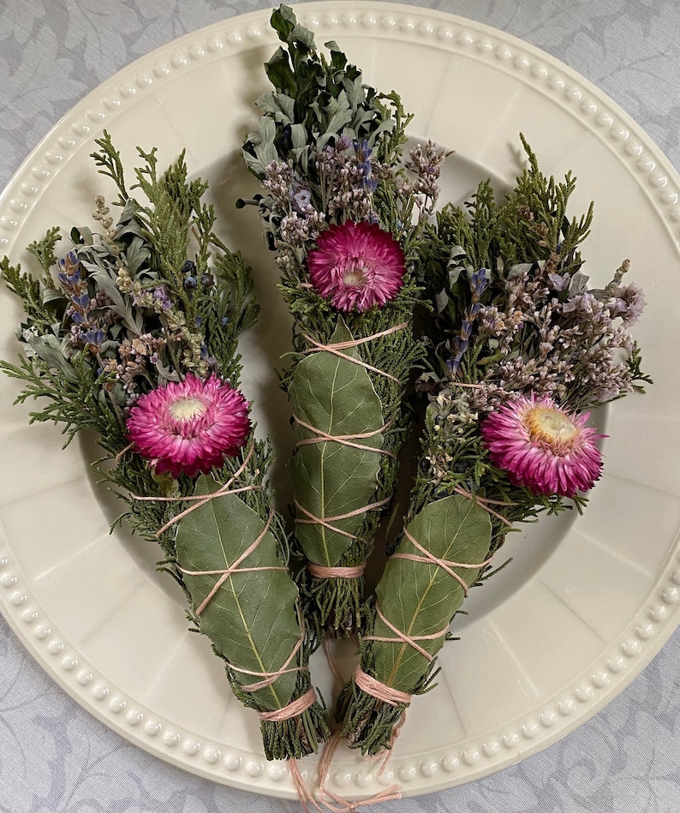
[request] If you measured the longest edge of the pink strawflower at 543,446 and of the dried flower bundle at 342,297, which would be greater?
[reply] dried flower bundle
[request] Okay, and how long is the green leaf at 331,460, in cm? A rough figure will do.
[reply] 9
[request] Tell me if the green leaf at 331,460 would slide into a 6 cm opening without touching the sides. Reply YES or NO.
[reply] YES.
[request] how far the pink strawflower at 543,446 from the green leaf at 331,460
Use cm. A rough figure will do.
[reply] 8
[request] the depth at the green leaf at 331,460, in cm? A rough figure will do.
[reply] 34
